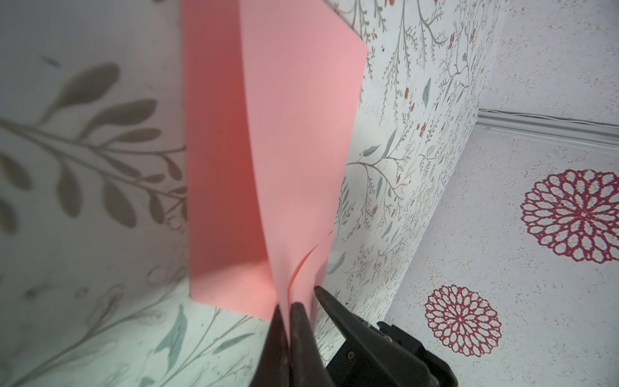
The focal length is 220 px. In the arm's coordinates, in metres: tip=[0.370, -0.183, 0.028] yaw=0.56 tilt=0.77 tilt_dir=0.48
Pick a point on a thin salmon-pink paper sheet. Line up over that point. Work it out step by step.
Thin salmon-pink paper sheet: pixel (274, 57)
Where the gripper would land: (255, 281)
Gap right in the picture ≈ 0.018 m
Gap up in the picture ≈ 0.091 m
Picture right, in the arm's axes = (cos(yaw), sin(yaw)) = (cos(0.56), sin(0.56)) = (0.847, 0.531)
Picture up, in the arm's axes = (-sin(yaw), cos(yaw)) = (-0.531, 0.847)
Move = gap right · picture right + gap up · picture up = 0.018 · (0.847, 0.531) + 0.091 · (-0.531, 0.847) = (-0.033, 0.087) m
Target = tip + move = (0.370, -0.183) + (-0.033, 0.087) = (0.337, -0.096) m
Length of the move = √((-0.033)² + 0.087²) = 0.093 m
Lined up before the move (within 0.02 m)? 0.093 ≥ 0.02, so no
